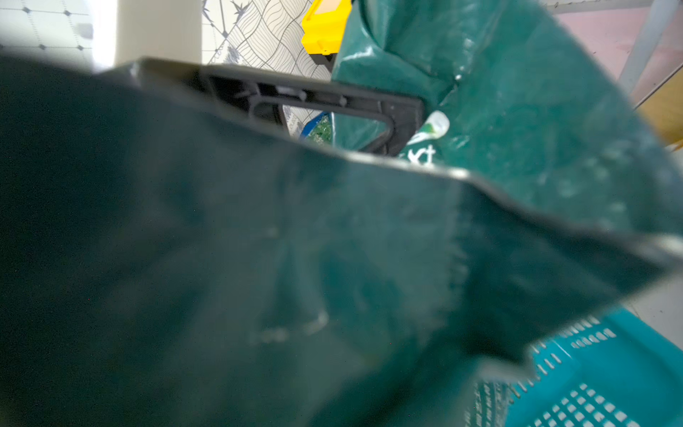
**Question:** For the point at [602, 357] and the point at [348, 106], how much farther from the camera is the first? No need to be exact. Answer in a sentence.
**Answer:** The additional distance from the camera to the point at [602, 357], beyond the point at [348, 106], is 12 centimeters.

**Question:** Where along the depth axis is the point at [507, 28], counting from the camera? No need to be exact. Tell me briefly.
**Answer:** The point at [507, 28] is at a depth of 7 centimeters.

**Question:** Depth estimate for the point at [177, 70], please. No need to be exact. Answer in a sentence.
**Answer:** In this image, the depth of the point at [177, 70] is roughly 7 centimeters.

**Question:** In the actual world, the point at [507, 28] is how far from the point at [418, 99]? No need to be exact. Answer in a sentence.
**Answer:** The distance from the point at [507, 28] to the point at [418, 99] is 3 centimeters.

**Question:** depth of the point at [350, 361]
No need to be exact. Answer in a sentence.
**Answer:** The distance between the lens and the point at [350, 361] is 7 centimeters.

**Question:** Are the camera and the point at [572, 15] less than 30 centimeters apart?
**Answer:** no

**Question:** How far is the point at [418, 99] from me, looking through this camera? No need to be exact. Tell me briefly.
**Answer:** The point at [418, 99] is at a depth of 9 centimeters.

